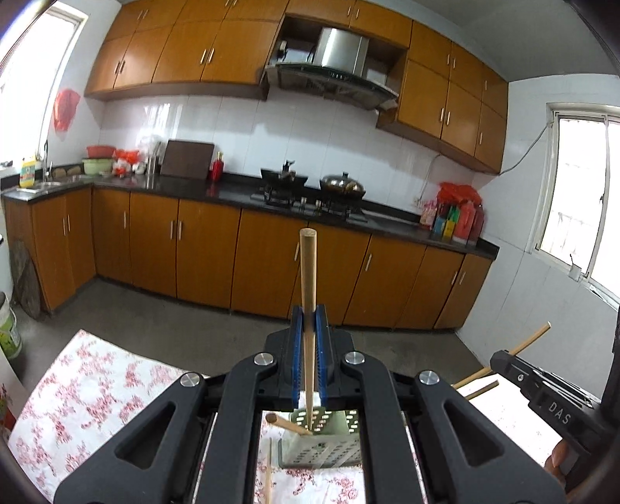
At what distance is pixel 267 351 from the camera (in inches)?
3.56

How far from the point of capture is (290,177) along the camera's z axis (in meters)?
1.335

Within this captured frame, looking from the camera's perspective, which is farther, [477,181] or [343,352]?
[477,181]

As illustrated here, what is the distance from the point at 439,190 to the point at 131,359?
2.283m

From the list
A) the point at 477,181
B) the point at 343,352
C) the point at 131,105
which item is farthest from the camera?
the point at 477,181

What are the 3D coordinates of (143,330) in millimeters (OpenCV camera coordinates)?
(-956, 456, 1085)

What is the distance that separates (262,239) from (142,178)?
1.042 meters

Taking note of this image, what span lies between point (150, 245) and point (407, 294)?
67.51 inches

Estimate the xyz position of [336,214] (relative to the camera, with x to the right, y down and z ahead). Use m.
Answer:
(0.159, -0.219, 1.405)

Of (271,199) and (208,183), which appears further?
(208,183)

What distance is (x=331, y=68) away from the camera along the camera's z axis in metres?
1.083

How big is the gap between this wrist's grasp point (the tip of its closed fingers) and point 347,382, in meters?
0.060

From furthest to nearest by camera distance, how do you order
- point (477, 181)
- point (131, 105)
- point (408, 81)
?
point (477, 181) → point (131, 105) → point (408, 81)

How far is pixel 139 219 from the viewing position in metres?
1.179

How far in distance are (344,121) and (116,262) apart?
6.441 ft

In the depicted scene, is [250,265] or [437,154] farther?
[437,154]

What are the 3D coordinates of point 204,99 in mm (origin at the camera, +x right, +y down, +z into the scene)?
(-820, -1188, 1461)

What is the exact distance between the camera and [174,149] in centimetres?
150.5

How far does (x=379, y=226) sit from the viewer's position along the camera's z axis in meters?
1.427

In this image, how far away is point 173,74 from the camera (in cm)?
105.6

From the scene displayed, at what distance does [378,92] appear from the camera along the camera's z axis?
118.3 centimetres

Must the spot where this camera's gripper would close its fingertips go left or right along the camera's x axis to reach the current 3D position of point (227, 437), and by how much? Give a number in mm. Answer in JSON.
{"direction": "left", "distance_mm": 20}

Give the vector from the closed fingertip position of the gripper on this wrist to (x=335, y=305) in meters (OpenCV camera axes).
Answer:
(0.168, 0.311, 1.379)

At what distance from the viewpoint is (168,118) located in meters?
1.470

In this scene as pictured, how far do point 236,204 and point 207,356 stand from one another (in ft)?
2.724

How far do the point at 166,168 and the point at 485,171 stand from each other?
2.684m

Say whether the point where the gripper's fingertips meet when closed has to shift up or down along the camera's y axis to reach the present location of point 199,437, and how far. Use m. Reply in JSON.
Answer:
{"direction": "down", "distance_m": 0.021}
